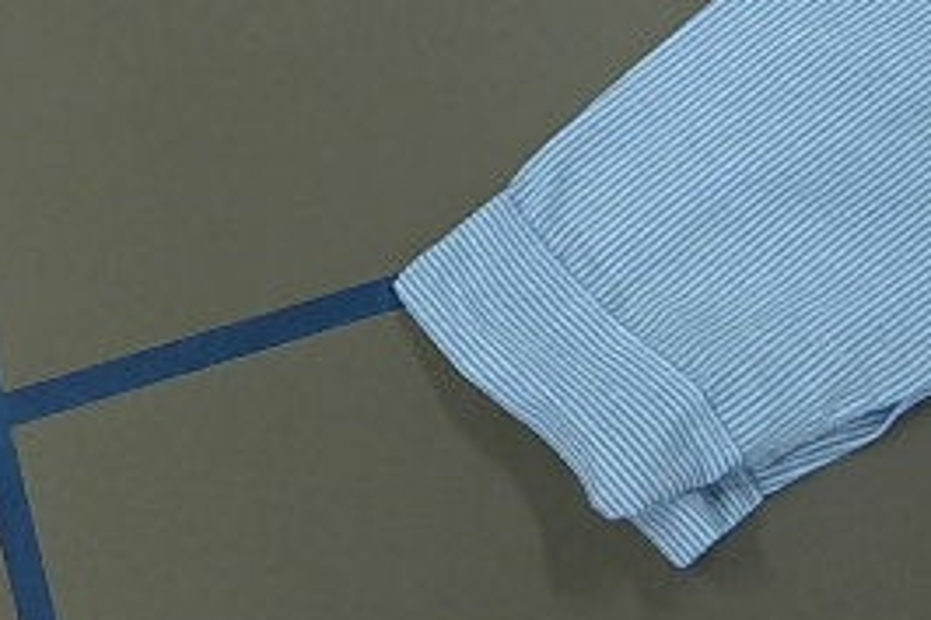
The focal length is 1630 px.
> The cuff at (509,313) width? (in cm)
3.9
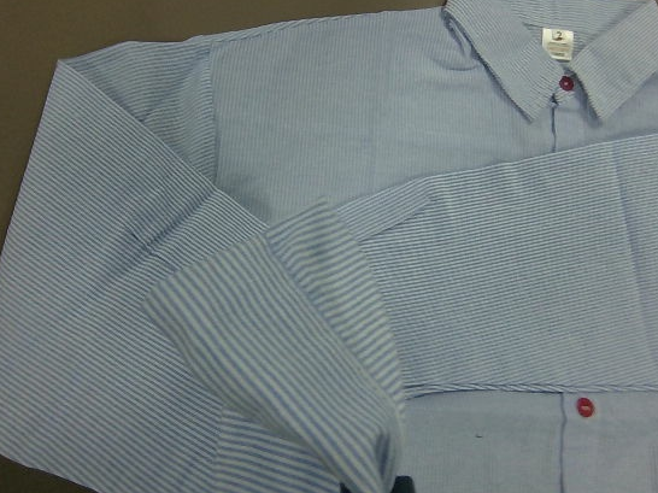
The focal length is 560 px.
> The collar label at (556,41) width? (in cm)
2.5
